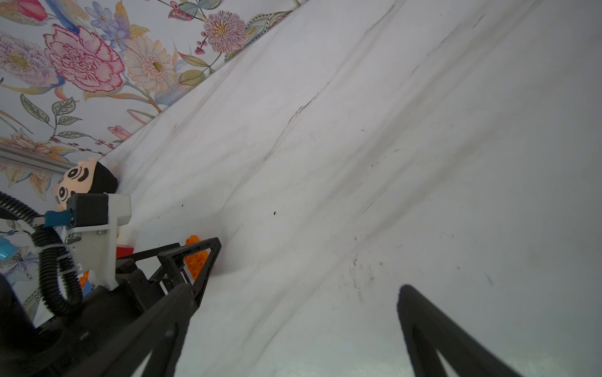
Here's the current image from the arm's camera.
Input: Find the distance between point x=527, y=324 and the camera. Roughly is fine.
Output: 6 inches
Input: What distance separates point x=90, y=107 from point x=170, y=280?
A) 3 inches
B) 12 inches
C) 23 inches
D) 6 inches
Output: C
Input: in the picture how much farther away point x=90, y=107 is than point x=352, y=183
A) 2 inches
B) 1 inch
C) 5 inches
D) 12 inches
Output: D
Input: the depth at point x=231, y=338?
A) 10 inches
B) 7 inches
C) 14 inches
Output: A
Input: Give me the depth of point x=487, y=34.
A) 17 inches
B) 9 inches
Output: B
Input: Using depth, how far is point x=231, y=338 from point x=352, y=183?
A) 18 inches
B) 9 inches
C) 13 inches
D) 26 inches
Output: B
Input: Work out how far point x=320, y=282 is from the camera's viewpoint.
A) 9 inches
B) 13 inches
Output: A
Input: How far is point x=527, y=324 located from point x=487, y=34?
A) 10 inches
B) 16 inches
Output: A
